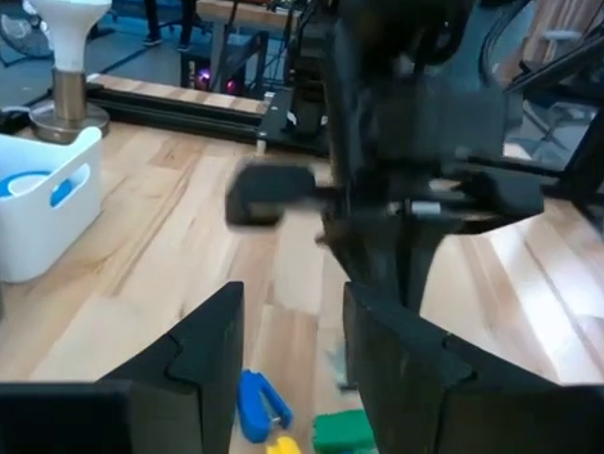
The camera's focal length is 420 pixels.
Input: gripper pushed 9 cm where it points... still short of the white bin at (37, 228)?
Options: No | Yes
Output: Yes
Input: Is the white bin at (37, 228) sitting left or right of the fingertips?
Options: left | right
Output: left
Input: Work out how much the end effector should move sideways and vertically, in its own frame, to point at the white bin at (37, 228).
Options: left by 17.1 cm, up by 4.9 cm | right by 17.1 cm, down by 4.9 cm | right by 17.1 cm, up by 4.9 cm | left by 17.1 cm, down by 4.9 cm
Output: left by 17.1 cm, down by 4.9 cm
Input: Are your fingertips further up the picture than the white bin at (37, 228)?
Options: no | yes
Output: no
